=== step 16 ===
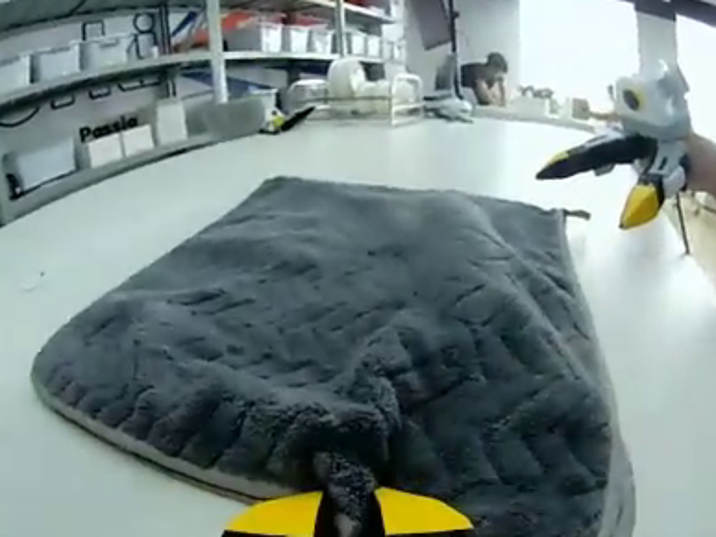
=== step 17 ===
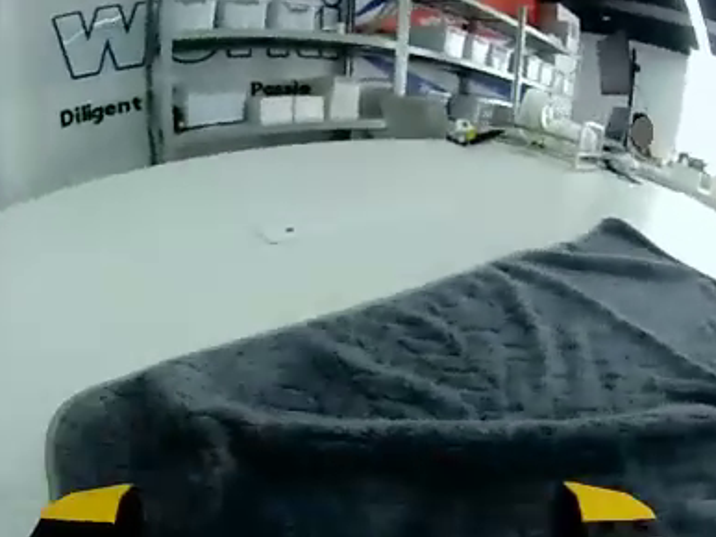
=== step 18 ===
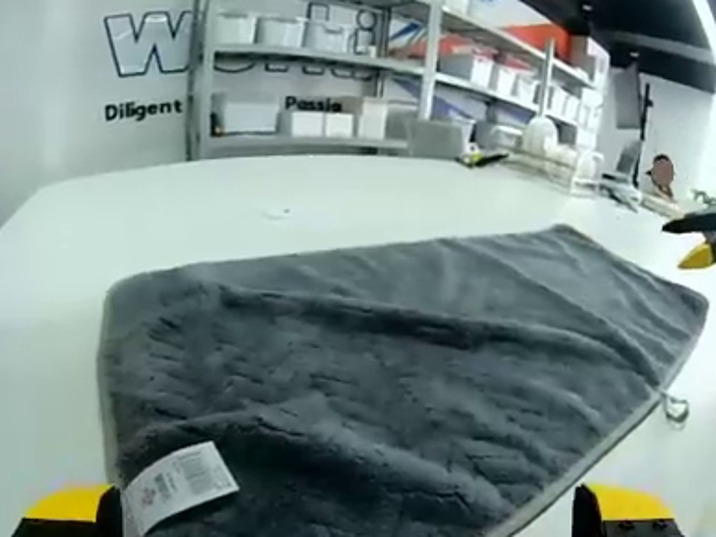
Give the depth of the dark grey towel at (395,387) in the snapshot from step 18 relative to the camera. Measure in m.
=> 0.220 metres, roughly.
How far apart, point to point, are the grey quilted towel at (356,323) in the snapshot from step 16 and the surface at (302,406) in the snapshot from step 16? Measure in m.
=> Straight line: 0.063 metres.
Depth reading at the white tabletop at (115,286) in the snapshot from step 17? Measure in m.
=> The camera is 0.313 metres from the white tabletop at (115,286) in the snapshot from step 17.
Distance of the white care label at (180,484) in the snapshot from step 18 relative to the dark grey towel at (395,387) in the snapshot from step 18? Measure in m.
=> Close to 0.132 metres.
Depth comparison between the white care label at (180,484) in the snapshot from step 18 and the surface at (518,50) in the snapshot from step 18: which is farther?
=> The surface at (518,50) in the snapshot from step 18 lies farther out.
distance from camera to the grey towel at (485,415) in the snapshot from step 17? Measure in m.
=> The grey towel at (485,415) in the snapshot from step 17 sits about 0.189 metres away.
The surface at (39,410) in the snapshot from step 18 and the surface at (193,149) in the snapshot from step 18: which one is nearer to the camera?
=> It's the surface at (39,410) in the snapshot from step 18.
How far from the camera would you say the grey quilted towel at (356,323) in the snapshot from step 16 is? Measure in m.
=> It's 0.190 metres away.
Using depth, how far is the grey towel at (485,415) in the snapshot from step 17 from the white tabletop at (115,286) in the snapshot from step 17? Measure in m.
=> I get 0.323 metres.
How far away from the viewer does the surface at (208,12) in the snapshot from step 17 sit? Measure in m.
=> Roughly 1.733 metres.
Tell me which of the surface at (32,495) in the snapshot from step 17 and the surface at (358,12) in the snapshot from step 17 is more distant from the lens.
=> the surface at (358,12) in the snapshot from step 17
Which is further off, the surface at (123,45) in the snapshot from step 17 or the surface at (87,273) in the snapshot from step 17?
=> The surface at (123,45) in the snapshot from step 17.
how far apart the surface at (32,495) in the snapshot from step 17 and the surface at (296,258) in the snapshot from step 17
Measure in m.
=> ~0.298 metres
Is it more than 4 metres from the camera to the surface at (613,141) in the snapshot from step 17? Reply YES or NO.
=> NO
